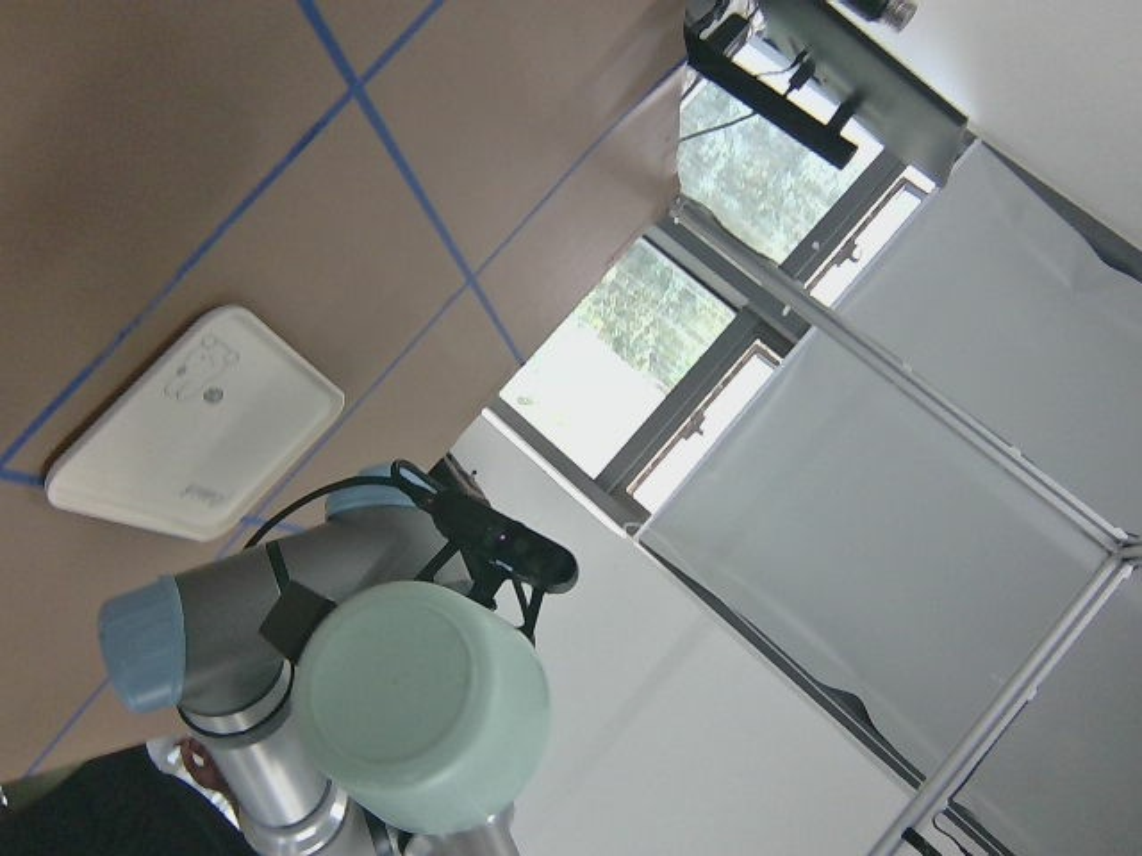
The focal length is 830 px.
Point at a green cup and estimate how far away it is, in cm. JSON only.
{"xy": [420, 705], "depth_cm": 39.3}
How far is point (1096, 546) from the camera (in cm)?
136.4
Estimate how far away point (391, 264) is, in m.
0.869
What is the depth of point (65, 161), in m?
0.498
